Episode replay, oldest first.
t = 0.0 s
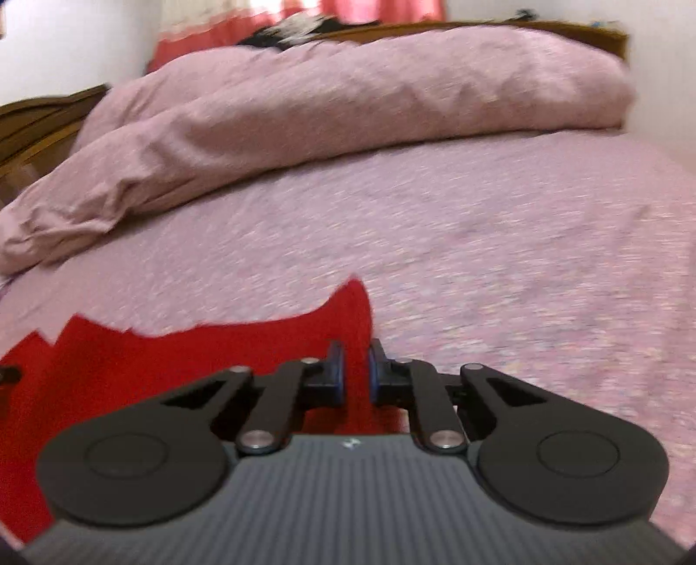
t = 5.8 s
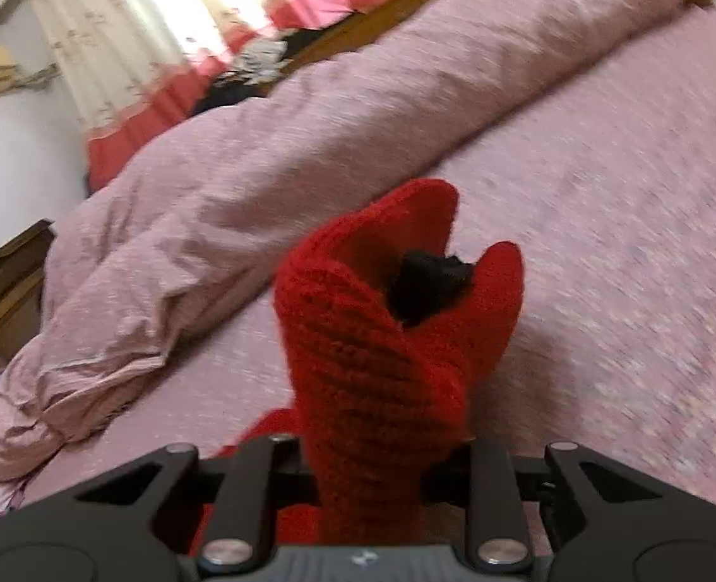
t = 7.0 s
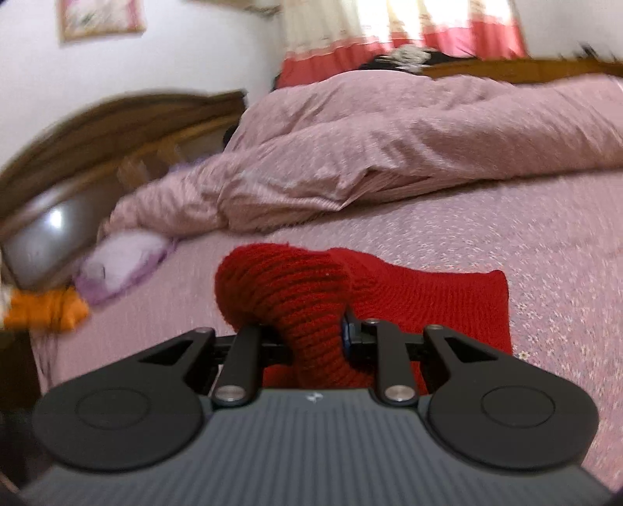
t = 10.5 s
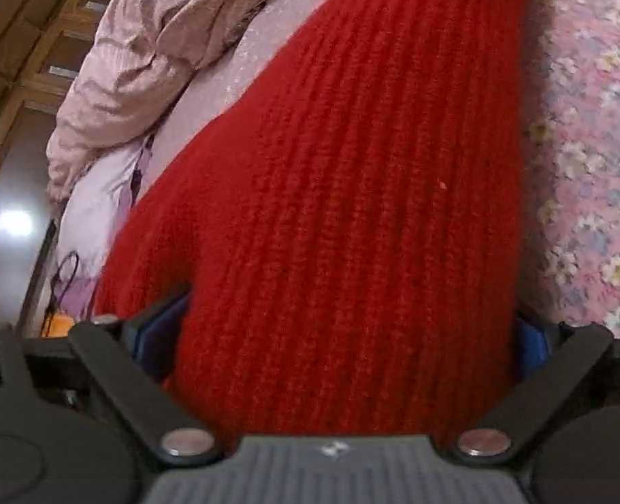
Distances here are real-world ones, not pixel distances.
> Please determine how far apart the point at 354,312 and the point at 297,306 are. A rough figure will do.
1 centimeter
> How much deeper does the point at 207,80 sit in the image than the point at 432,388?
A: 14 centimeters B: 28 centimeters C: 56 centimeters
C
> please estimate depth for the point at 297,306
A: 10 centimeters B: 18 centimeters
A
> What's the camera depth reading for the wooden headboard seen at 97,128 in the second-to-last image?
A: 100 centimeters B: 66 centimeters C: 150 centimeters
A
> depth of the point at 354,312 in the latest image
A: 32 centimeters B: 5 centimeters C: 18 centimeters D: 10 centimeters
D
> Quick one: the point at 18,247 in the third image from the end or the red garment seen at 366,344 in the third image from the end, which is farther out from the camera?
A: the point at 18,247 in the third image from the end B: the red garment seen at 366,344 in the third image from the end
A
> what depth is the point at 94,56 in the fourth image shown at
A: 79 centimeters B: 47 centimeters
A
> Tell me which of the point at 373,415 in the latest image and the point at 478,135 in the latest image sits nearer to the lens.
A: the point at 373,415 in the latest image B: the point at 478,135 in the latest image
A
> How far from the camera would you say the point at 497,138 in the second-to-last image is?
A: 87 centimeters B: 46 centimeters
B
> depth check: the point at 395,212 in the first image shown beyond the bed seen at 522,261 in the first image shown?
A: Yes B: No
A
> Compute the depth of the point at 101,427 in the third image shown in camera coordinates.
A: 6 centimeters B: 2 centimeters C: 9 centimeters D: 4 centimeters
D
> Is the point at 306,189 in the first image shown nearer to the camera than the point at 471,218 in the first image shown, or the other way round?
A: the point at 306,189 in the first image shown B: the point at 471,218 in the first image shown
B
